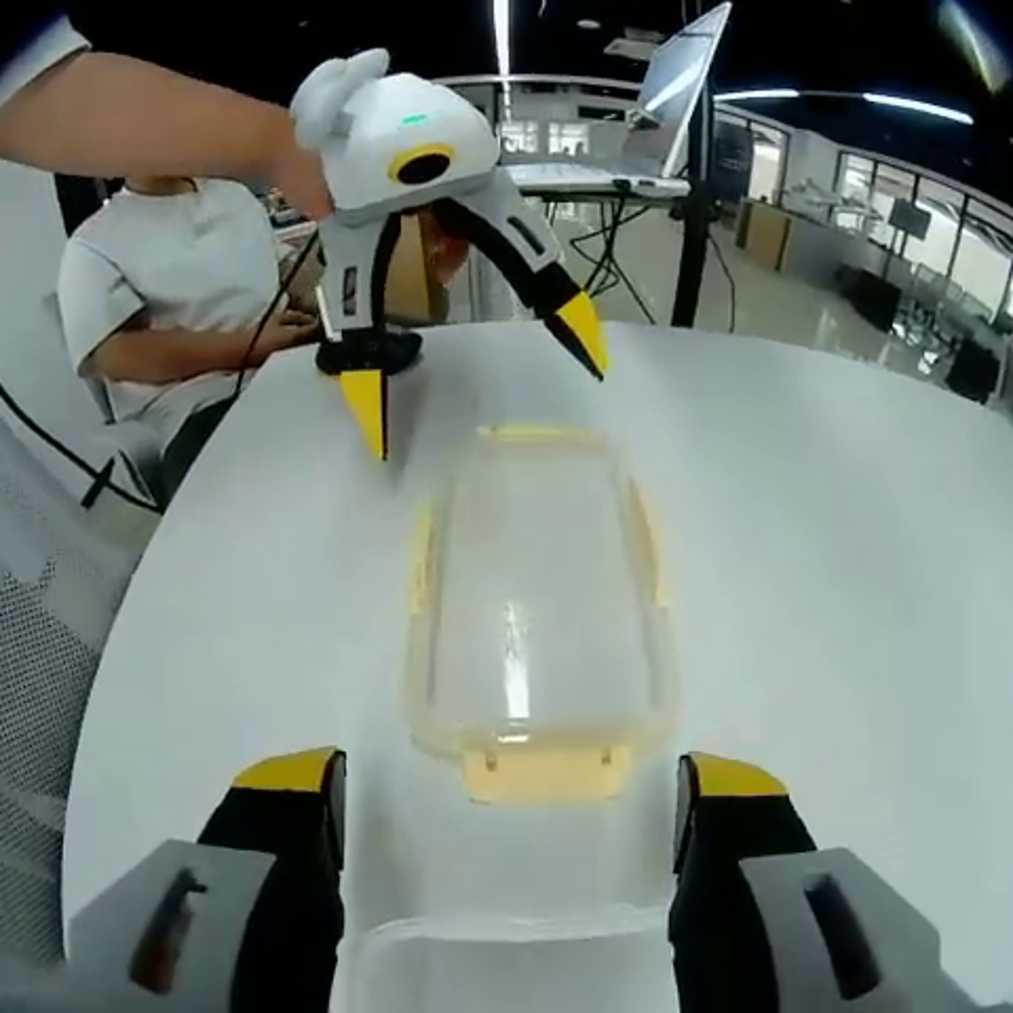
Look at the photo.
Depth comparison of the stand and the container: the farther is the stand.
To grasp the container, the gripper must open about 11.5 centimeters.
